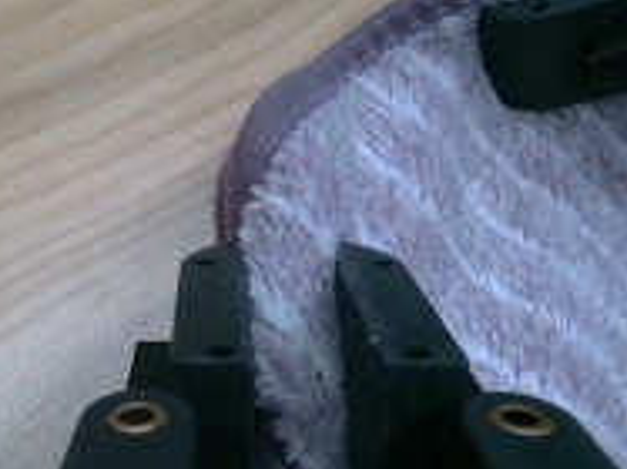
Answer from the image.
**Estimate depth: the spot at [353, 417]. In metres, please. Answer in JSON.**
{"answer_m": 0.087}

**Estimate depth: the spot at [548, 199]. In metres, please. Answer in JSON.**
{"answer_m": 0.146}

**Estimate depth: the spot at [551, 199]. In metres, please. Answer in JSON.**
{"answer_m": 0.146}

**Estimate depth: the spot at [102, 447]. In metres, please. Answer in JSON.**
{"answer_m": 0.062}

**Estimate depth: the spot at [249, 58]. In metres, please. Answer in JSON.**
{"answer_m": 0.180}

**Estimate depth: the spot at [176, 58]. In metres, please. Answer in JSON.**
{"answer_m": 0.173}

